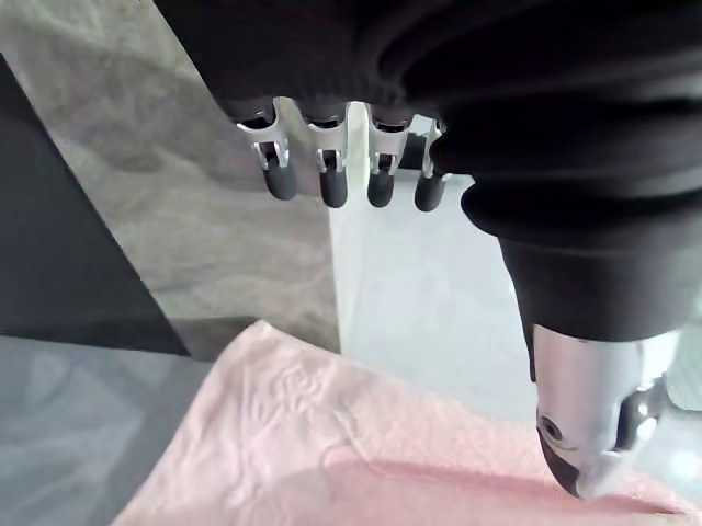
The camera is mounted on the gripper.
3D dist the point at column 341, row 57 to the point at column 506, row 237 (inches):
2
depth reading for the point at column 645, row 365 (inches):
3
